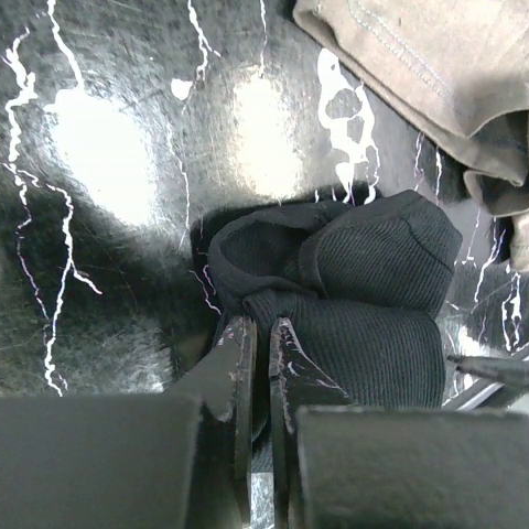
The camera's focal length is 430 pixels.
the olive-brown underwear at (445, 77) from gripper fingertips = 12.4 centimetres.
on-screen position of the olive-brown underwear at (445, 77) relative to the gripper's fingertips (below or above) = Above.
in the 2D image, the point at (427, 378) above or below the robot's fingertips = Below.
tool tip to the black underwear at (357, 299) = 4.1 centimetres.
